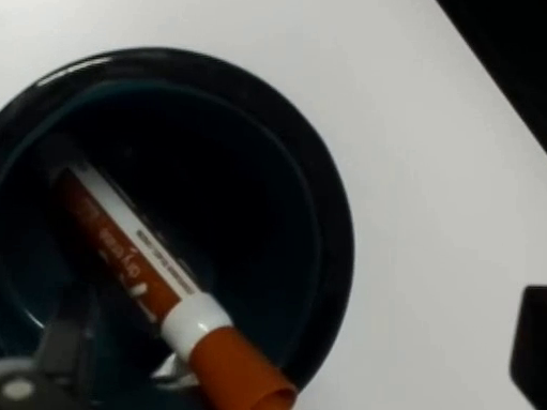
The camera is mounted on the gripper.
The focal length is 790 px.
Input: Could you tell me how far apart the spot at pixel (393, 223) and the marker near (150, 270) really are? Round it.
Output: 5in
Input: Now find how far the spot at pixel (44, 404) is from the spot at pixel (424, 305). Round it.
Output: 9in
Input: Estimate, in the real 3D scene, the distance from the spot at pixel (263, 329) to the spot at pixel (218, 1). Round it.
Output: 5in
